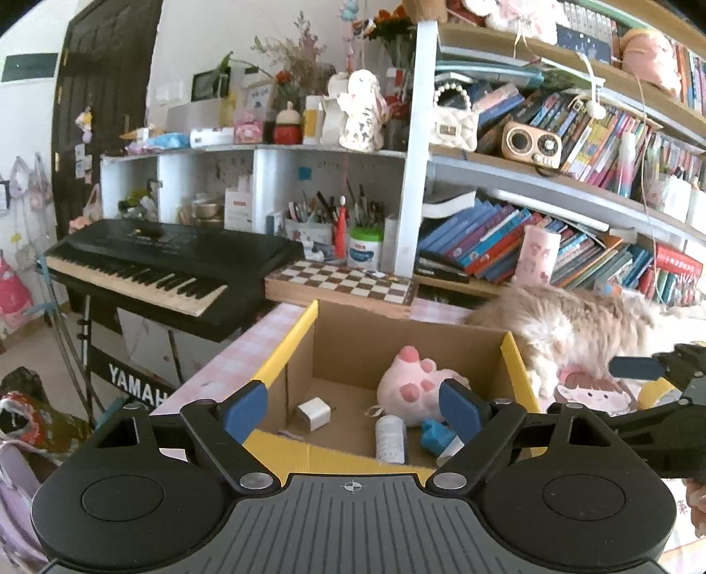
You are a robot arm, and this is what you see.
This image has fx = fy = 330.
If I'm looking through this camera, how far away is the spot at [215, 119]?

35.8 inches.

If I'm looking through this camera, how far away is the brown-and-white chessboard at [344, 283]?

24.5 inches.

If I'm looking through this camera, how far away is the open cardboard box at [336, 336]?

15.6 inches.

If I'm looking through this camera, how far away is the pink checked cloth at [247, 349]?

18.7 inches.

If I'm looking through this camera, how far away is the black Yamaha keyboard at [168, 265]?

26.6 inches.

